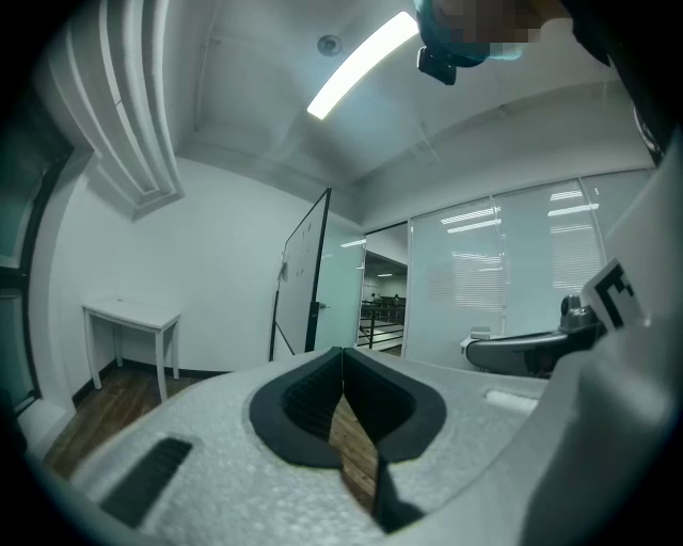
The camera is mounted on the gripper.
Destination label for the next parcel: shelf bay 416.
> Distance of the whiteboard at (303, 279) relative to pixel (386, 199) in m?
It comes to 2.42 m.
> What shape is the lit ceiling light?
It is a long, narrow strip that looks curved in your view.
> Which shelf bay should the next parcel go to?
Shelf bay 416.
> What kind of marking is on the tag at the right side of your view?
It has a bold black blocky pattern on a white background.
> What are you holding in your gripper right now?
Nothing.
